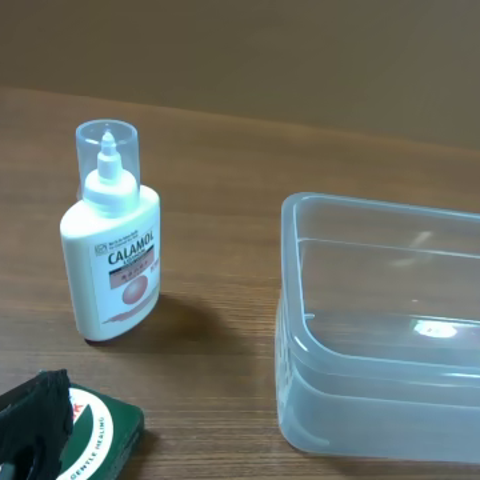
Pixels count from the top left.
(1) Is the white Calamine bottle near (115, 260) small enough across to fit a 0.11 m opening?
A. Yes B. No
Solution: A
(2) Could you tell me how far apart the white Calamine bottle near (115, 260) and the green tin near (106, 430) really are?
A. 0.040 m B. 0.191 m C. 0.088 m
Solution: C
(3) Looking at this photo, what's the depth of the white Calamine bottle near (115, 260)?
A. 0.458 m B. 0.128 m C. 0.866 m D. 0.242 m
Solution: D
